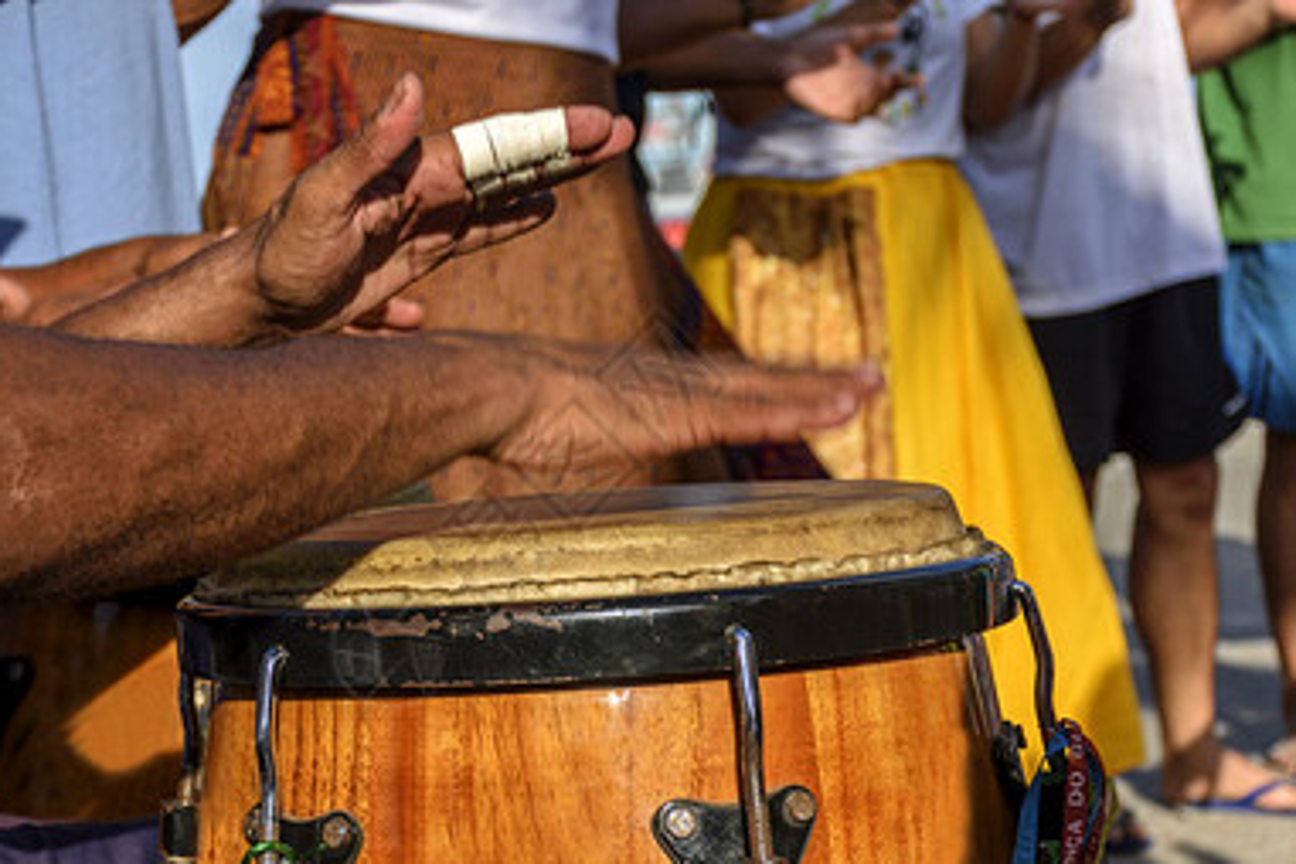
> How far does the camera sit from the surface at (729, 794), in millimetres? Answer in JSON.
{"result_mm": 1161}
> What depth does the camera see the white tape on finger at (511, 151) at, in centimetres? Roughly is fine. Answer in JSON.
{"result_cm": 123}
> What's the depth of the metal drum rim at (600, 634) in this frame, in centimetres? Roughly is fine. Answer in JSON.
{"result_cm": 115}
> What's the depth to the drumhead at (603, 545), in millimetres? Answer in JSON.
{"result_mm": 1168}
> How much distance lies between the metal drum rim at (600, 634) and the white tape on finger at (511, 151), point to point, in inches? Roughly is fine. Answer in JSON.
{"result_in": 8}
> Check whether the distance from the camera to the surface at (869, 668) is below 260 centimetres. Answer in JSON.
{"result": true}
